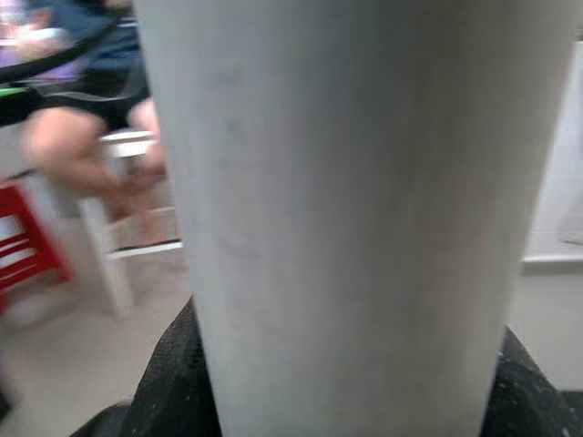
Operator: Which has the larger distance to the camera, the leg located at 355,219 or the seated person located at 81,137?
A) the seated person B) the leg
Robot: A) the seated person
